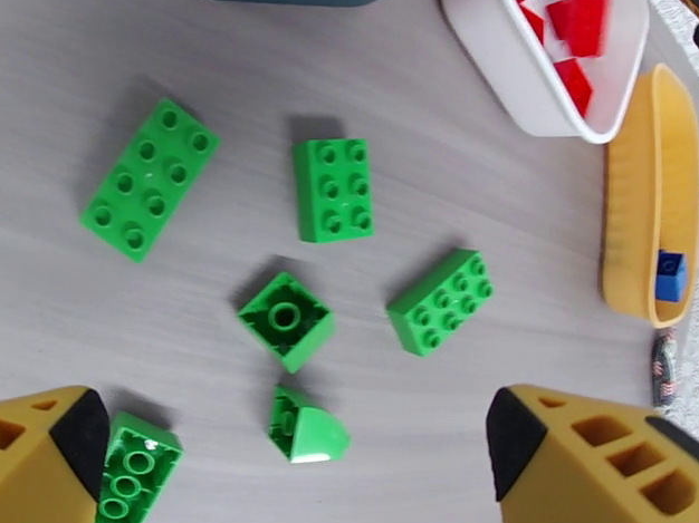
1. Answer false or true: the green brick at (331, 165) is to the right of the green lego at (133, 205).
true
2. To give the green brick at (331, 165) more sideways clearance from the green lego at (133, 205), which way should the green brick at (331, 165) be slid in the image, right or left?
right
